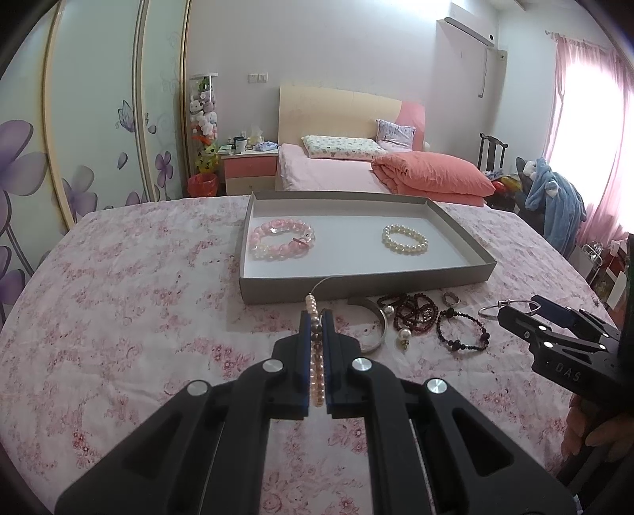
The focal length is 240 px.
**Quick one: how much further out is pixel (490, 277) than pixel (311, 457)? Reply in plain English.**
Pixel (490, 277) sits deeper in the scene than pixel (311, 457), by 172 mm.

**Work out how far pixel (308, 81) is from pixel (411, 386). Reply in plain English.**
Taking depth into account, pixel (308, 81) and pixel (411, 386) are 2352 mm apart.

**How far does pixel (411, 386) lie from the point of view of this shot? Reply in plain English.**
Pixel (411, 386) is at a depth of 68 mm.

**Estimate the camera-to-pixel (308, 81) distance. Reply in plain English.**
Measured from the camera, pixel (308, 81) is 1765 mm away.

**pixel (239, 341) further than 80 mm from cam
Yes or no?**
yes

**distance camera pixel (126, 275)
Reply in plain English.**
The camera sees pixel (126, 275) at a depth of 240 mm.

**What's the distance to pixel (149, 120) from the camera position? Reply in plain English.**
Along the camera's viewing axis, pixel (149, 120) is 1105 mm out.

